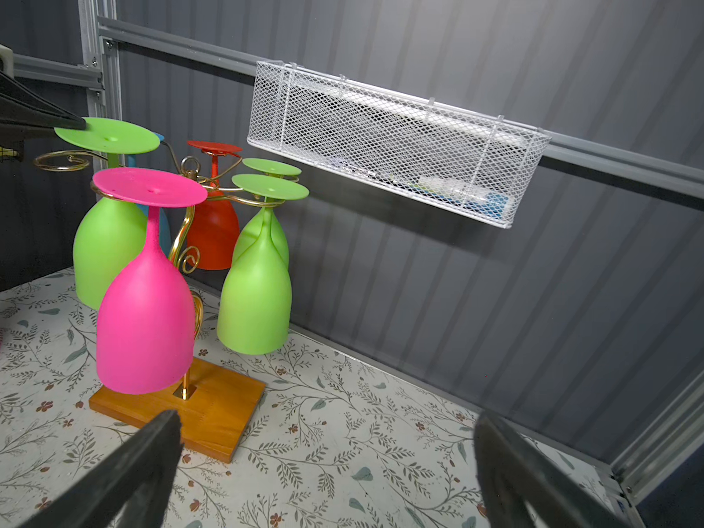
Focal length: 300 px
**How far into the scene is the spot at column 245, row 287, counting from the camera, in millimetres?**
The depth is 296 millimetres.

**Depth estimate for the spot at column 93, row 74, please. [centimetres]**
That's 55.6 centimetres.

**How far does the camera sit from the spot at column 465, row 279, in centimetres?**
Estimated at 55.8 centimetres.

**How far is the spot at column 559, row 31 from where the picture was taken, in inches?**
16.1 inches or so.

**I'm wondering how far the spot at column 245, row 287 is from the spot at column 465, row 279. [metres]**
It comes to 0.409 metres.

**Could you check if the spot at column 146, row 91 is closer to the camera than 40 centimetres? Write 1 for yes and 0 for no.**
0

